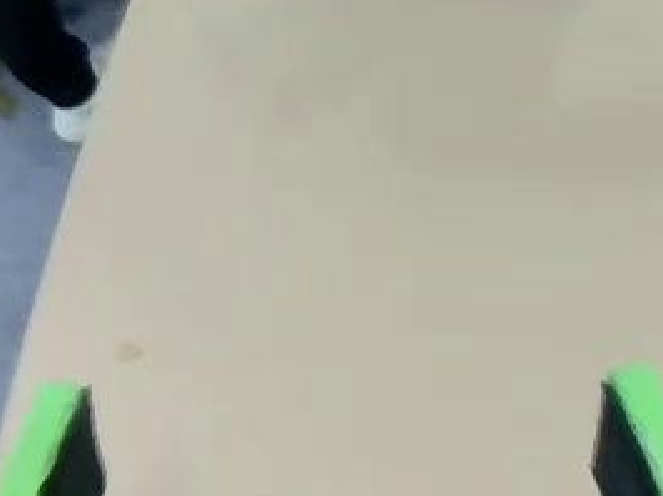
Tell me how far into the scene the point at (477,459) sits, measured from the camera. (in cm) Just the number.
68.0

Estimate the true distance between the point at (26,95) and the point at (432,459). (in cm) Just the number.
154.2

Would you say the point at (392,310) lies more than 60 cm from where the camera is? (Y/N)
Y

